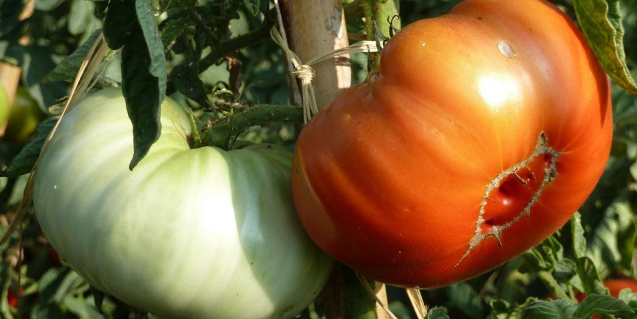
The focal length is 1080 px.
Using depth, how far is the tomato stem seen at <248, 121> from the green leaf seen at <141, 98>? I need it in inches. 3.0 inches
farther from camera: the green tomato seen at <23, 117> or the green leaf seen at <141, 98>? The green tomato
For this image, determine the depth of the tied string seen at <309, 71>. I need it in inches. 16.6 inches
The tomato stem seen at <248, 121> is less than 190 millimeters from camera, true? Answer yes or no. No
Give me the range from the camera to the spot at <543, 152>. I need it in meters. 0.370 meters
